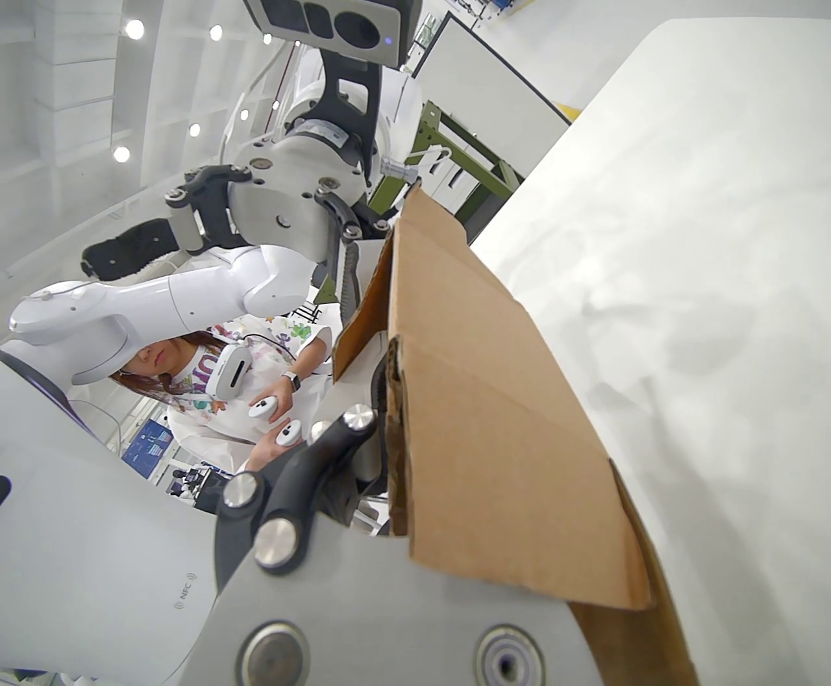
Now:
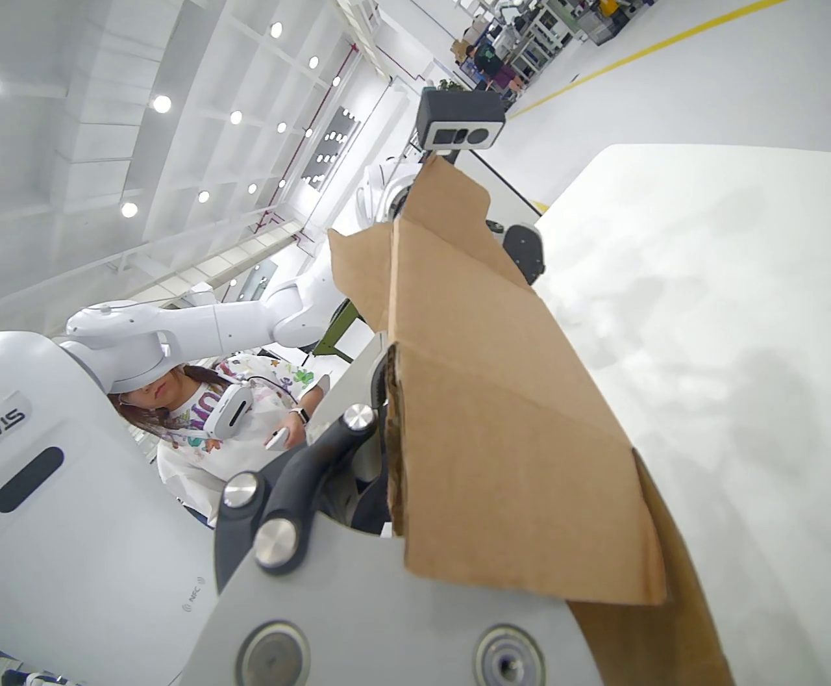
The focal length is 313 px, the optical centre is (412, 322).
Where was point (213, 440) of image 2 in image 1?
[218, 402]
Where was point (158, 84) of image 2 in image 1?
[127, 7]
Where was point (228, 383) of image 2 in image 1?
[224, 344]
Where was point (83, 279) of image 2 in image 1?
[91, 233]
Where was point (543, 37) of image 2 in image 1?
out of view
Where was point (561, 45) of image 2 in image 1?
out of view
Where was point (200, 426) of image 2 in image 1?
[203, 389]
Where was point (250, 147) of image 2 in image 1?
[236, 66]
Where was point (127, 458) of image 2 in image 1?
[89, 468]
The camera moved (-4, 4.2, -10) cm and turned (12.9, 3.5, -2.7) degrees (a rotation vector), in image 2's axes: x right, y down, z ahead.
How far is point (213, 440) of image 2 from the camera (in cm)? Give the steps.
Match in image 1: (218, 402)
Lens distortion: small
Corrected for the turn = (218, 402) rotated by (-12.9, -3.5, 2.7) degrees = (166, 477)
Disparity in x = 166 - 213 = -47 px
Pixels from centre = 166 - 412 = -246 px
Depth = (focal length * move right - pixels from centre * move ahead) / disparity = (313 * (-4) - (-246) * (-10)) / (-47) = (-1252 - 2460) / (-47) = -3712 / (-47) = 79.0 cm
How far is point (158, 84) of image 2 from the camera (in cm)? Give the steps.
Match in image 1: (127, 7)
Lens distortion: too large to triangulate
Depth ~ 354.8 cm
